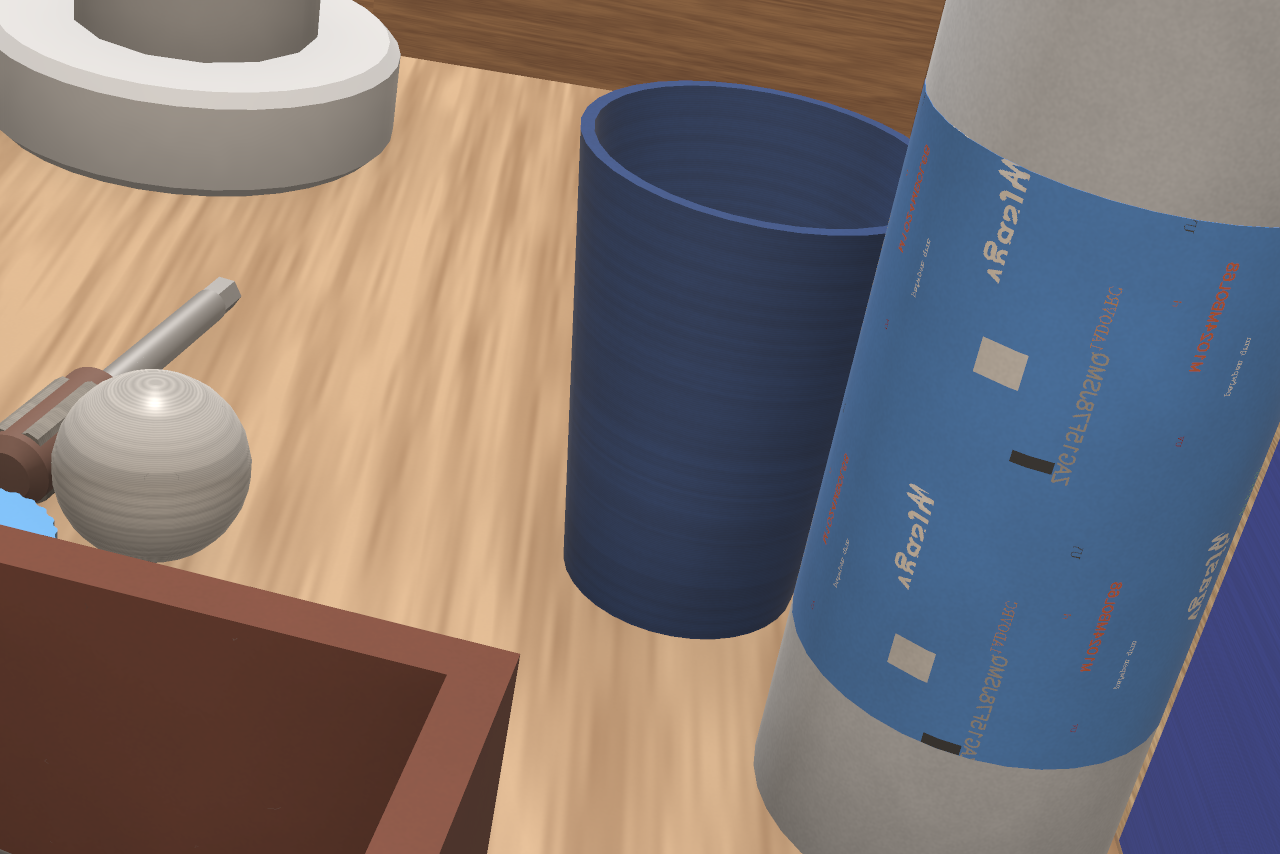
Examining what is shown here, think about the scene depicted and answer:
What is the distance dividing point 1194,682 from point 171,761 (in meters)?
0.663

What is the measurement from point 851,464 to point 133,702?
0.132m

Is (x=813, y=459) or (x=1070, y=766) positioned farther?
(x=813, y=459)

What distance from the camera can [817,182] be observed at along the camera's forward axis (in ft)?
1.392

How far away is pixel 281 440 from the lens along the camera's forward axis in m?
0.461

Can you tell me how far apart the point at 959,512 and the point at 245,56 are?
351 mm

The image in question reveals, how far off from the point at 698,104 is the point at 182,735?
19.8 cm

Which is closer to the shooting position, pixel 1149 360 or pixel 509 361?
pixel 1149 360

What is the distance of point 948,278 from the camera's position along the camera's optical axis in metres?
0.302

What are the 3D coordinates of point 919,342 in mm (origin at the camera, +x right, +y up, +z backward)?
(48, 14, -310)

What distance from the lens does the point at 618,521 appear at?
40.6cm

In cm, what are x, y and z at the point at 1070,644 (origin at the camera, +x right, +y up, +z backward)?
(7.5, -3.8, -32.0)

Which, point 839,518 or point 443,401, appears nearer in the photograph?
point 839,518

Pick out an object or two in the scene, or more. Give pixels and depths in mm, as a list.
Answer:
- ball [151, 465]: 383 mm
- screwdriver [53, 403]: 424 mm

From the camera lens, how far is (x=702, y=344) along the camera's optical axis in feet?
1.217

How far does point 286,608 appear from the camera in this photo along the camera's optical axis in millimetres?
282

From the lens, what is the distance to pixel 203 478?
15.30 inches

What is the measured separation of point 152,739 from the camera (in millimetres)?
291
